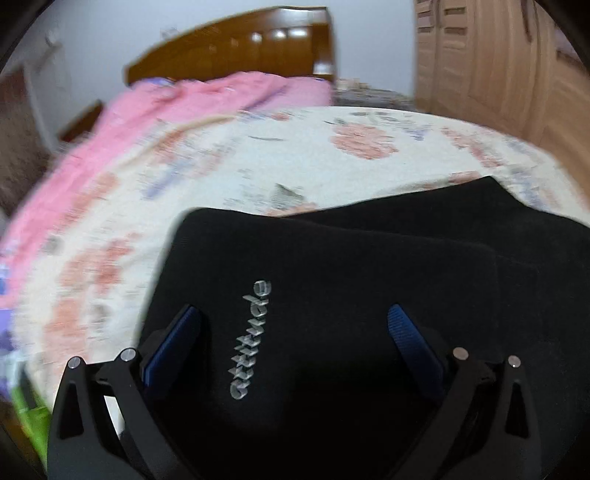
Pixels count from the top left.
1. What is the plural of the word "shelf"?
Shelves
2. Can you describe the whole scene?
Black gripper jaws with blue pads are close to a piece of black cloth that has a line of shiny silver decoration on it. The cloth rests on a bed covered with a pale floral sheet, with a pink blanket along the left side. A wooden headboard and wooden cabinet doors are in the background.
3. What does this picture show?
A piece of black fabric lies on a bed with a floral sheet, with the black jaws of a gripper in front of it.
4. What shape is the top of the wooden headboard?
The top of the headboard is curved.
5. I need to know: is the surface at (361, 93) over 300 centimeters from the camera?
No.
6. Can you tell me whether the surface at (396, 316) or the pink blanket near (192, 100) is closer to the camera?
The surface at (396, 316) is closer.
